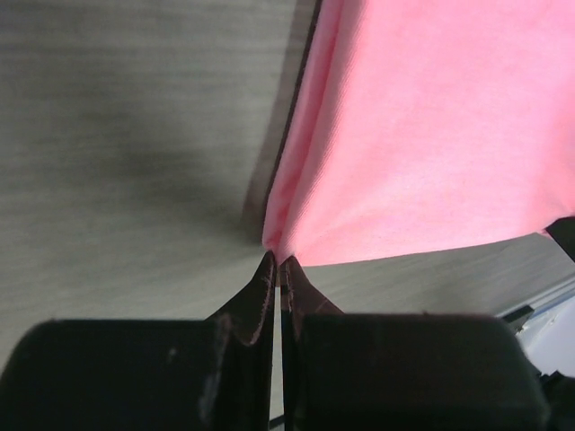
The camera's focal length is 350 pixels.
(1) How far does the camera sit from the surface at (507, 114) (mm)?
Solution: 164 mm
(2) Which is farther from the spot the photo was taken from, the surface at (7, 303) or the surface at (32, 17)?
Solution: the surface at (7, 303)
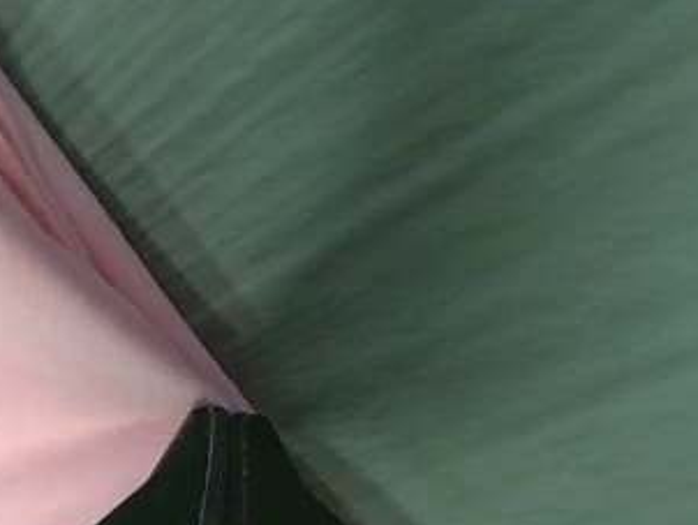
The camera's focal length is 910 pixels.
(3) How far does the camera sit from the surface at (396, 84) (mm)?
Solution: 125 mm
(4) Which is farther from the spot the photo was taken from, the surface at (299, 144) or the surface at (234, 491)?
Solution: the surface at (299, 144)
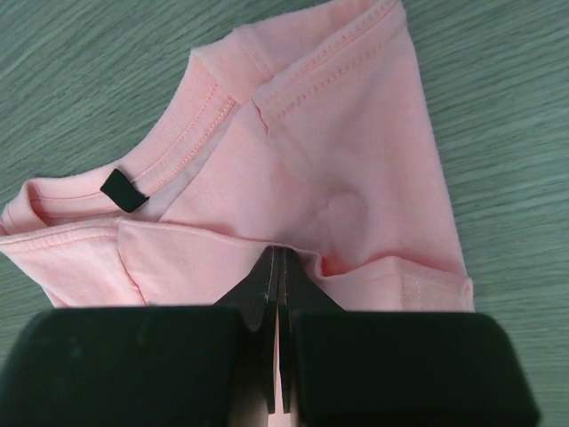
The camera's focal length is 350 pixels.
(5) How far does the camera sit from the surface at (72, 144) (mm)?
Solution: 177 mm
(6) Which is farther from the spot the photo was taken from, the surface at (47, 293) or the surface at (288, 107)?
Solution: the surface at (47, 293)
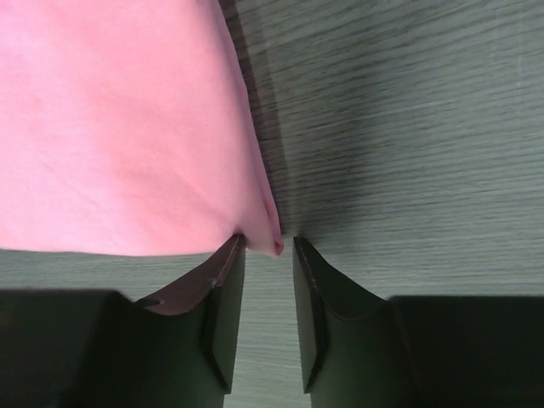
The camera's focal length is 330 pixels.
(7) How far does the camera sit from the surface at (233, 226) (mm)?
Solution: 143 mm
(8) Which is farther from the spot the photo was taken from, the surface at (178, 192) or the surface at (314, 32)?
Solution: the surface at (178, 192)
